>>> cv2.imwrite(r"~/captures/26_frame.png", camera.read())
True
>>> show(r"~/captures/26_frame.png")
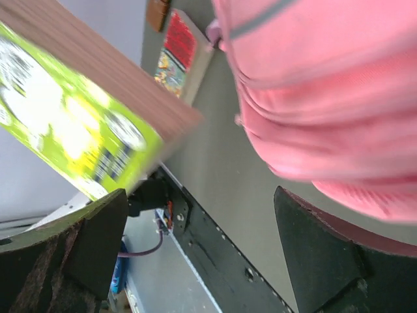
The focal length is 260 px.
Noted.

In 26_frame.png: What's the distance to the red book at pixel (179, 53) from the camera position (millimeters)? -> 422 mm
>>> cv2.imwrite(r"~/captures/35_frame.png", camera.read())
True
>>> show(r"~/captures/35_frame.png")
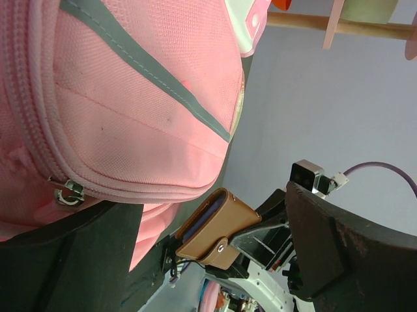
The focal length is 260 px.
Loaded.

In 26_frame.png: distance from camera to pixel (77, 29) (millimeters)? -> 123 mm
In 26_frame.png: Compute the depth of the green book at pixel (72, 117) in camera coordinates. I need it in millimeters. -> 148 mm
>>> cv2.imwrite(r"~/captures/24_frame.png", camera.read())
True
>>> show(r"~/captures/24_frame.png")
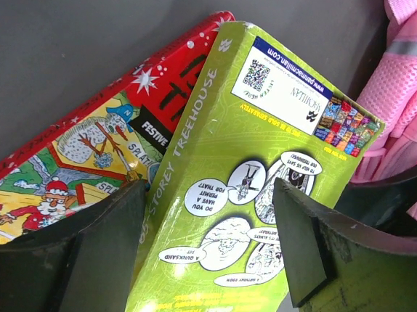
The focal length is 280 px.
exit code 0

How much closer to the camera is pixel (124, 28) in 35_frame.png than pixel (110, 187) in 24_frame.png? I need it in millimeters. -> 34 mm
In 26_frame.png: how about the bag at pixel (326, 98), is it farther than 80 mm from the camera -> yep
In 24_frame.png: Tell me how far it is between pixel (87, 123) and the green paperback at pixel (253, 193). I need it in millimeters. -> 95 mm
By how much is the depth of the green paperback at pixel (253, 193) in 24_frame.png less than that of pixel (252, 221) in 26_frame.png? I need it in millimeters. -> 173 mm
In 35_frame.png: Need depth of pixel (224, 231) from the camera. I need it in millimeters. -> 276 mm
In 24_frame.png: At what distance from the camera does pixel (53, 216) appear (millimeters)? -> 131 mm
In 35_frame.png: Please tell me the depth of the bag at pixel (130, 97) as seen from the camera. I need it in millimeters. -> 121 mm
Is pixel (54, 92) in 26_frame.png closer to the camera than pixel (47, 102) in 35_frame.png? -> nope
